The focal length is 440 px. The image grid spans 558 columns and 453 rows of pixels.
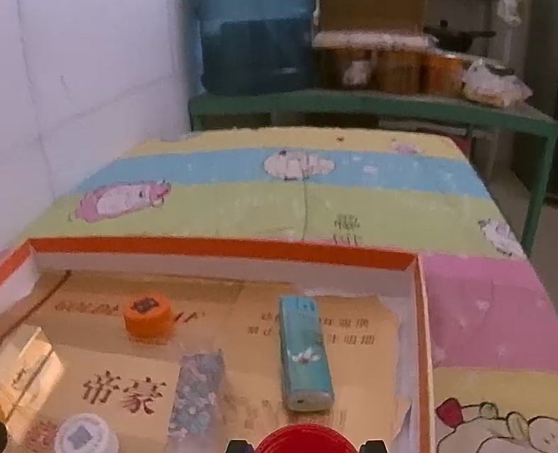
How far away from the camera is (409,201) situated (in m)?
0.418

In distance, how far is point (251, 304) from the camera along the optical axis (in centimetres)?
26.9

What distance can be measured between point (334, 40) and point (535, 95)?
1282mm

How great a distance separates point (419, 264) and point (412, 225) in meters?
0.131

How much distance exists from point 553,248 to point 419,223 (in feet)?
4.417

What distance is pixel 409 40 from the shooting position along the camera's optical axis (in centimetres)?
89.9

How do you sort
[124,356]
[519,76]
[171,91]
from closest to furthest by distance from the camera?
[124,356] → [171,91] → [519,76]

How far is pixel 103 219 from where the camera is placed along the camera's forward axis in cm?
41.9

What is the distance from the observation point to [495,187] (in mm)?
1881

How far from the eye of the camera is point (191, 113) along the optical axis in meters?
0.964

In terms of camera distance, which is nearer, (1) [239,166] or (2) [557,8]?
(1) [239,166]

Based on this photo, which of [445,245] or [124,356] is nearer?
[124,356]

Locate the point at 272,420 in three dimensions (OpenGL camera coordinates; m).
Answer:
(-0.004, -0.088, -0.187)

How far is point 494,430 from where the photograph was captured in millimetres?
175

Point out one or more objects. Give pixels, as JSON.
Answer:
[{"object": "blue water jug", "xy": [258, 18]}]

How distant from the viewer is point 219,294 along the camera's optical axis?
0.281 meters

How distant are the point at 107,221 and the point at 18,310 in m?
0.149

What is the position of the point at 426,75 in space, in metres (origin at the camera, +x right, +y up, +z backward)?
(0.322, 0.362, -0.930)
